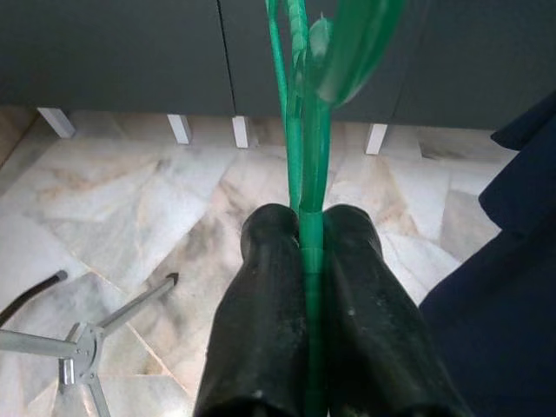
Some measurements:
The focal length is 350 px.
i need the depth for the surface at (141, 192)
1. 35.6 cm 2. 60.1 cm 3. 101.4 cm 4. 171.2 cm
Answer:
3.
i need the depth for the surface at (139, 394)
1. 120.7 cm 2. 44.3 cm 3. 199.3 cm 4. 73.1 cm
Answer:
4.
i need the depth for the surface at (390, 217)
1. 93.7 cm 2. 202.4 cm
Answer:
1.
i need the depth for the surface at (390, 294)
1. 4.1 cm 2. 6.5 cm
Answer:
2.
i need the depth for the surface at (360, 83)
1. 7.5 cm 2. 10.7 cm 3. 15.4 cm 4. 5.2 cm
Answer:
1.
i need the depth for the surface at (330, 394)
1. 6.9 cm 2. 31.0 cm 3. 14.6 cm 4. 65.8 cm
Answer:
1.
